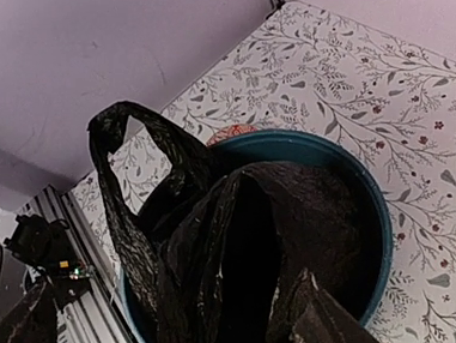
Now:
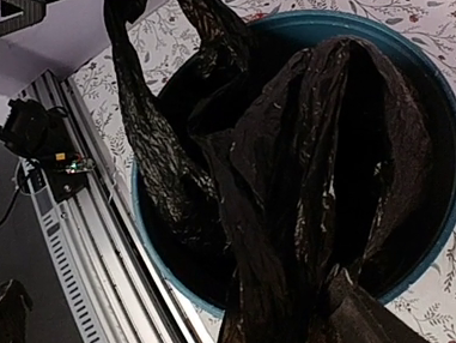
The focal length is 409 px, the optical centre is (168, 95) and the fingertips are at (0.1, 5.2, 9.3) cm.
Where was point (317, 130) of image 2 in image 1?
[217, 235]
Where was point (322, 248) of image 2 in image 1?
[214, 308]
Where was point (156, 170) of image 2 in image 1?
[137, 272]
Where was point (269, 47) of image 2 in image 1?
[230, 163]
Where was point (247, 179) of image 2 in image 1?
[172, 268]
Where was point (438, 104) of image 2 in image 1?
[368, 197]
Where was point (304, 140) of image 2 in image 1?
[212, 242]
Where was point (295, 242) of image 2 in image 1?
[197, 305]
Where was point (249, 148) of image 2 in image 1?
[176, 249]
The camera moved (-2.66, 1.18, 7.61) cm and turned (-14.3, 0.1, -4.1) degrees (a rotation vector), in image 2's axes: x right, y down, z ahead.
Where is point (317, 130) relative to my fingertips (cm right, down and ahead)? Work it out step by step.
In image 1: (217, 235)
Lens distortion: small
Without the rotation = (217, 235) rotated by (14.3, -0.1, 4.1) degrees = (208, 131)
Parallax in x = 208 − 317 = -109 px
Pixels from centre = 208 − 168 = 40 px
Depth = (focal length × move right − pixels from centre × move ahead) ÷ parallax = (409 × (-2.66) − 40 × 7.61) ÷ (-109) = (-1087.94 − 304.4) ÷ (-109) = -1392.34 ÷ (-109) = 12.8 cm
Right of the camera ≈ 4.9 cm
Down from the camera ≈ 1.1 cm
From the fingertips = (right, down, depth) − fingertips = (4.9, 1.1, 12.8) − (0.1, 5.2, 9.3) = (4.8, -4.1, 3.5) cm
Between the fingers? no
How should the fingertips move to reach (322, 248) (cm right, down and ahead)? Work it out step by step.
In image 1: (214, 308)
Lens distortion: too large to triangulate
Depth ≈ 10.1 cm
Right of the camera ≈ 4.2 cm
Down from the camera ≈ 4.2 cm
From the fingertips = (right, down, depth) − fingertips = (4.2, 4.2, 10.1) − (0.1, 5.2, 9.3) = (4.1, -1.0, 0.8) cm
Between the fingers? maybe
